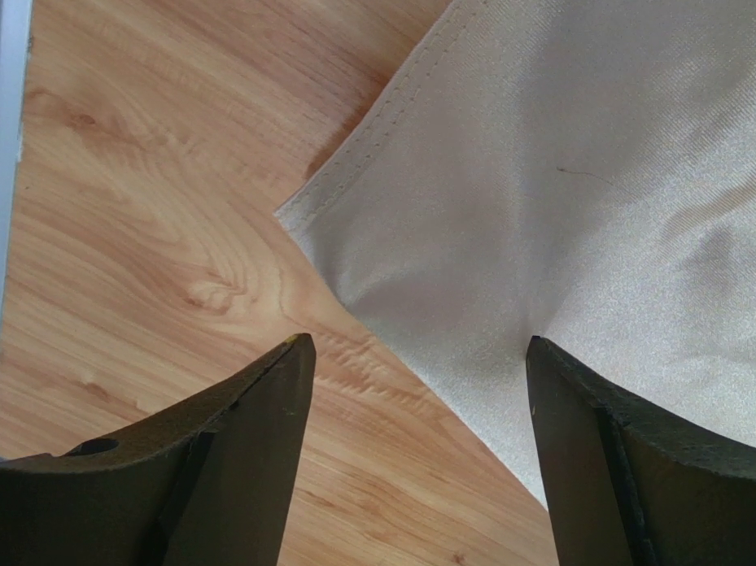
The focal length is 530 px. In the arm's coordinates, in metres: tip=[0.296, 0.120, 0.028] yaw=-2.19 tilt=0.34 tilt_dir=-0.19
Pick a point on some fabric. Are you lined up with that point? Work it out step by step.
Fabric: pixel (627, 181)
Going straight down, the gripper lands at: (428, 315)
Error right in the image ≈ 0.049 m
Error up in the image ≈ 0.046 m
Image right, in the arm's axes = (cos(yaw), sin(yaw)) = (cos(-2.19), sin(-2.19)) = (-0.580, -0.814)
Image up, in the arm's axes = (-sin(yaw), cos(yaw)) = (0.814, -0.580)
Move = error right * image right + error up * image up = 0.049 * (-0.580, -0.814) + 0.046 * (0.814, -0.580) = (0.009, -0.067) m
New position = tip + move = (0.296, 0.120) + (0.009, -0.067) = (0.305, 0.053) m
Distance to move = sqrt(0.009^2 + (-0.067)^2) = 0.068 m
Lined up (within 0.02 m)? 0.068 >= 0.02, so no
